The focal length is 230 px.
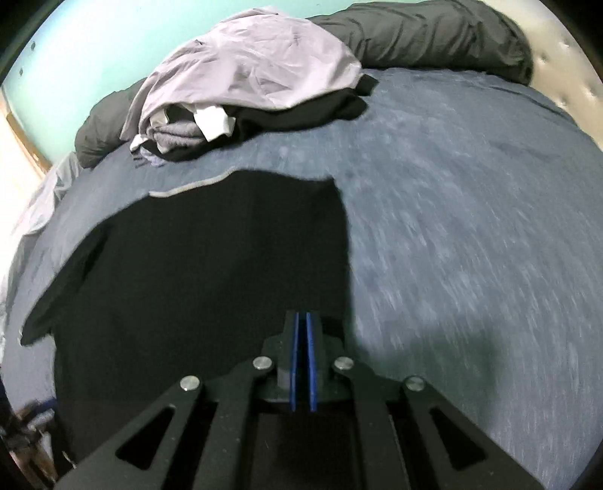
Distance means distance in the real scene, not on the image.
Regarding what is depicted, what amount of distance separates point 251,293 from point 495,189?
26.8 cm

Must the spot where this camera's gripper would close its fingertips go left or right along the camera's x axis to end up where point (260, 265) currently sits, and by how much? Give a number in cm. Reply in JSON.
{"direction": "left", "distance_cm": 3.5}

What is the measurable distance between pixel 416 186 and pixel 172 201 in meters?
0.30

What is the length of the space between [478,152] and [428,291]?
21.9cm

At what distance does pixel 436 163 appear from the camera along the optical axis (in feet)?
0.72

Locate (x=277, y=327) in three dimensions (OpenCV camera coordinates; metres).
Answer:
(-0.017, 0.047, 0.153)

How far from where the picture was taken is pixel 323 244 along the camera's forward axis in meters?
0.18

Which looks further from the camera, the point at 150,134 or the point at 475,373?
the point at 150,134

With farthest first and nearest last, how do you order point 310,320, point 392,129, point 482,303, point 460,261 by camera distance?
1. point 392,129
2. point 460,261
3. point 482,303
4. point 310,320

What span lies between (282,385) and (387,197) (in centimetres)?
19.3

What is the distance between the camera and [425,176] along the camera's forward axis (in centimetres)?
21.2

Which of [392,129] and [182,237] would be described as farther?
[392,129]

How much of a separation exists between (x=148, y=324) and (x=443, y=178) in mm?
332

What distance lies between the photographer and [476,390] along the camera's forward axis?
0.10 m

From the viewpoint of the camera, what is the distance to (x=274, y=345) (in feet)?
0.32

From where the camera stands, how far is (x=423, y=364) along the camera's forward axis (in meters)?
0.13

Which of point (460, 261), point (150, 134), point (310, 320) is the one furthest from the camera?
point (150, 134)

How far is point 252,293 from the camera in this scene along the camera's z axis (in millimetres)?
172

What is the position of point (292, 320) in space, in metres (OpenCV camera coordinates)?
(-0.005, 0.030, 0.110)

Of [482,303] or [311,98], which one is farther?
[311,98]

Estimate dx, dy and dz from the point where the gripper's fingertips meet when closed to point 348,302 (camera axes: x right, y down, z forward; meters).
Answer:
(0.032, -0.005, 0.034)

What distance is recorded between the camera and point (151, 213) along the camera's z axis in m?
0.27

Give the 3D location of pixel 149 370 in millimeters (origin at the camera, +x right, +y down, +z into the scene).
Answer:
(-133, 97, 151)

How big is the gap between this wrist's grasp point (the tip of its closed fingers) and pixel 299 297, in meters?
0.04

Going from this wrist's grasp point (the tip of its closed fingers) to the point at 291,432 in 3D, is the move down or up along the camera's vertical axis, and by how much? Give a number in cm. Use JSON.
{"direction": "down", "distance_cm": 6.3}

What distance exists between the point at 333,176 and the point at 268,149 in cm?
12.6

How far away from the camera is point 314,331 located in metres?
0.10
